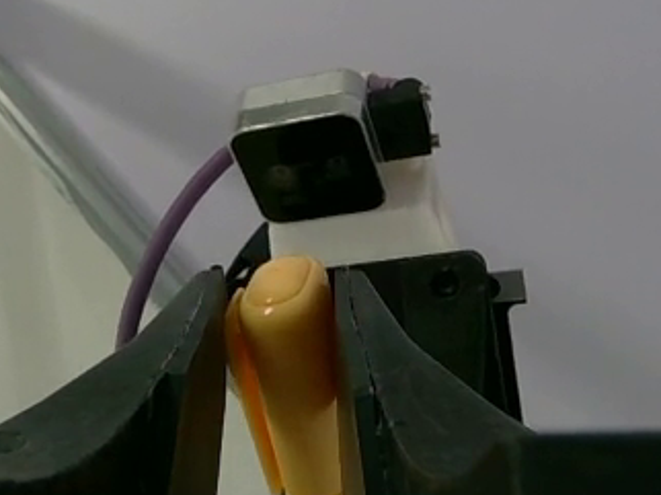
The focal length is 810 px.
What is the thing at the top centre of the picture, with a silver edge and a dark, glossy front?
It looks like a small camera or sensor with a silver metal case.
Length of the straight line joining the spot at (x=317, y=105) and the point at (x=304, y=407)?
distance from the spot at (x=317, y=105) to the point at (x=304, y=407) is roughly 11.7 cm
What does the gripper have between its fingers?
A yellow-orange plastic-looking object
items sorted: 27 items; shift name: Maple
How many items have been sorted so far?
27 items
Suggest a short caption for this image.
Robot gripper in front of a mounted device
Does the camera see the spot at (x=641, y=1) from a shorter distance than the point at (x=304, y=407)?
Nope
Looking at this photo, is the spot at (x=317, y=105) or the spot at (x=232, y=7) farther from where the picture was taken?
Depth comparison of the spot at (x=317, y=105) and the spot at (x=232, y=7): the farther is the spot at (x=232, y=7).
